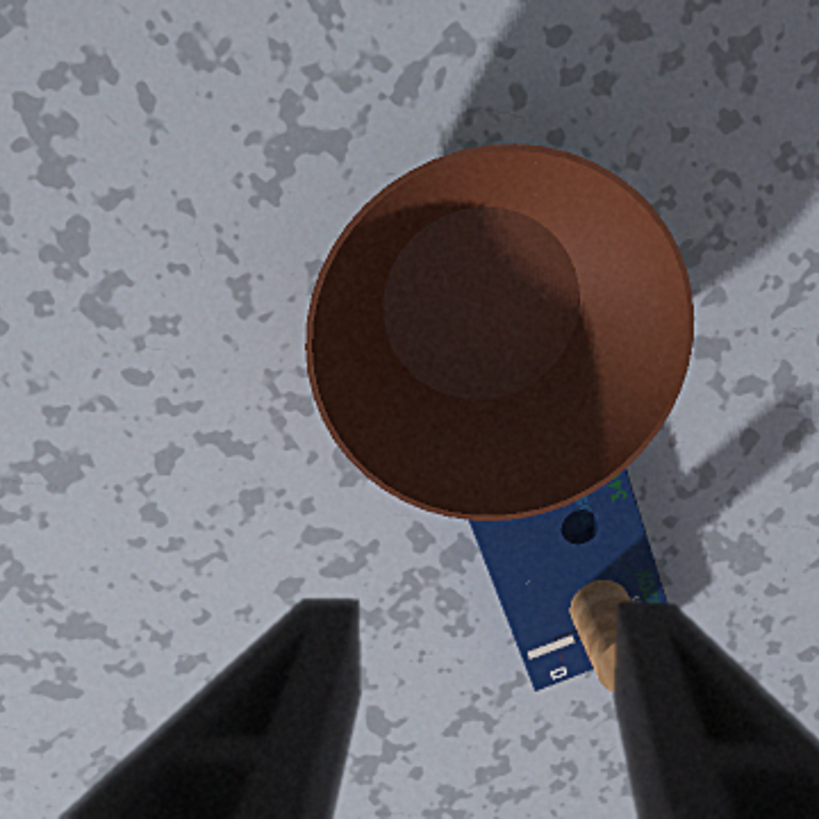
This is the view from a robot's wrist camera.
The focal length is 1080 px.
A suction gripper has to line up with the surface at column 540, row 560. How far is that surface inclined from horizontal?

0 degrees

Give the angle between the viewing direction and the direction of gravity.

23 degrees

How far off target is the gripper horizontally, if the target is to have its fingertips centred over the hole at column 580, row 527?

12.6 centimetres

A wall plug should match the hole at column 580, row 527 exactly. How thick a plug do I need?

1.2 centimetres

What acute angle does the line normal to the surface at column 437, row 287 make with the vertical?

0 degrees

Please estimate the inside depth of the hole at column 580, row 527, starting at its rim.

0.6 centimetres

